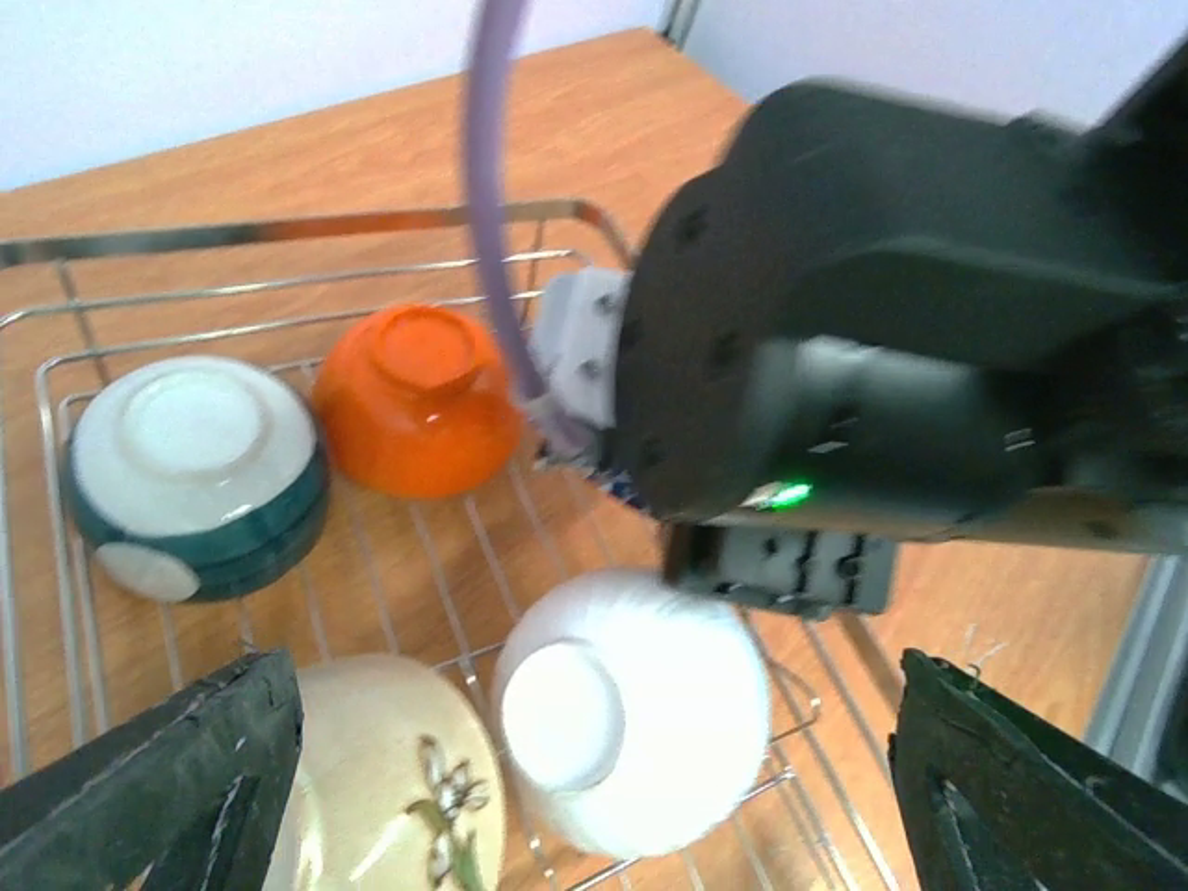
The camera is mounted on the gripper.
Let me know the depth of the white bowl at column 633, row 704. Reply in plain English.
I'd estimate 0.257 meters.
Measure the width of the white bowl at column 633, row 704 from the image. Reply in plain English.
Close to 0.103 meters.
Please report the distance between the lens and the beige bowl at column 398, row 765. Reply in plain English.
Somewhere near 0.228 meters.
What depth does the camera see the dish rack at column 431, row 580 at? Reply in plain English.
Close to 0.388 meters.
